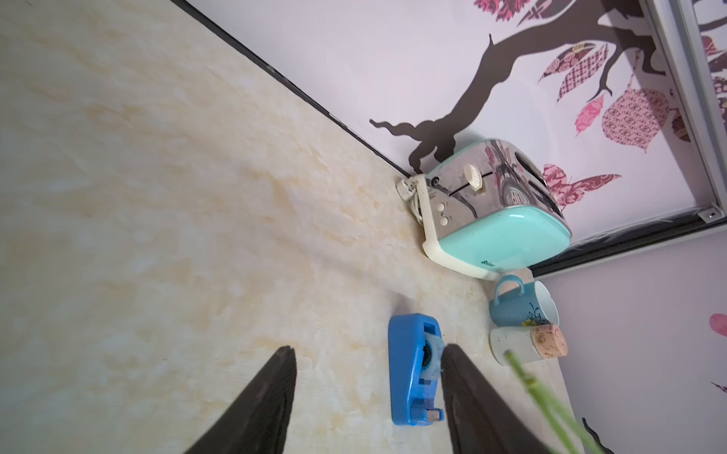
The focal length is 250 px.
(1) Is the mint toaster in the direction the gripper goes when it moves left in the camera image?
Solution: no
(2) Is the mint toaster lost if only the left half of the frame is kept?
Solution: yes
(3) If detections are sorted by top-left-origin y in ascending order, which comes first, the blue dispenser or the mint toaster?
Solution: the mint toaster
